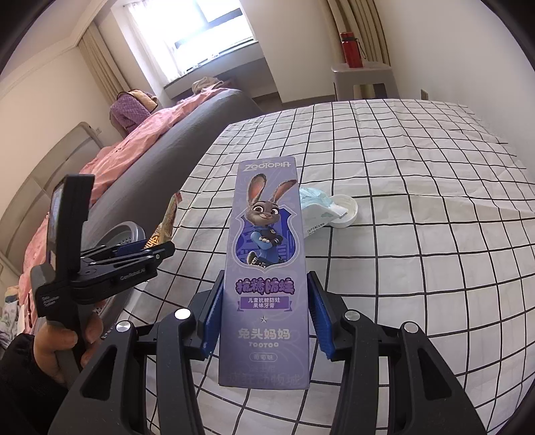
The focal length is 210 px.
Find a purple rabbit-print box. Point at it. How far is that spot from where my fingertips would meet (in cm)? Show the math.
Where the fingertips would meet: pixel (269, 280), depth ≈ 12.9 cm
Purple rabbit-print box: pixel (264, 322), depth ≈ 8.9 cm
Forward = object depth - fingertip depth = 8.9 - 12.9 = -4.0 cm
Right of the fingertips ≈ -0.3 cm
Down from the fingertips ≈ 1.0 cm
Total distance = √(forward² + right² + down²) = √((-4.0)² + (-0.3)² + 1.0²) = 4.1 cm
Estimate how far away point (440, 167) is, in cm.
20.7
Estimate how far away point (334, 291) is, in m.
0.171
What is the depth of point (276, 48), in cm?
132.5
